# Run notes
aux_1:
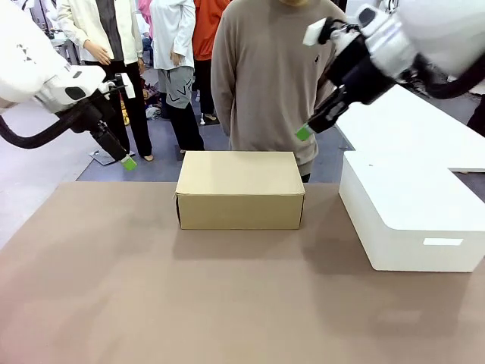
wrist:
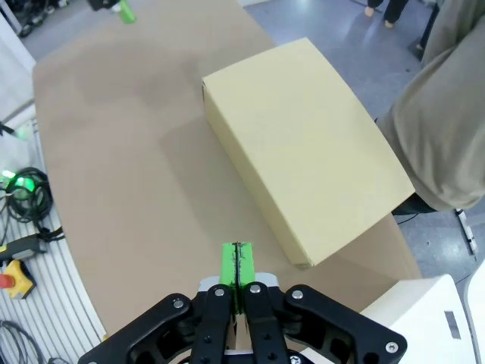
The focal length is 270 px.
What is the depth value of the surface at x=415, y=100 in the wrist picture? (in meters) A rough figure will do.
0.50 m

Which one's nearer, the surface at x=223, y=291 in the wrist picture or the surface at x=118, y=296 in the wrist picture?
the surface at x=223, y=291 in the wrist picture

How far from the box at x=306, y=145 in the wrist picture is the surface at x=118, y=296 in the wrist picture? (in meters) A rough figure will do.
0.42 m

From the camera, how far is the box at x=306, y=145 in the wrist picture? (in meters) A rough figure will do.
0.40 m

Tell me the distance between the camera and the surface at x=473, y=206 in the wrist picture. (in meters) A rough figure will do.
1.45 m

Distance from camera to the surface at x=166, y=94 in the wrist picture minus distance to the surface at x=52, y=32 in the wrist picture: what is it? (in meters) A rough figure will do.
-1.20 m

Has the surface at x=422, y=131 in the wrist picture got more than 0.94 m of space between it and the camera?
no

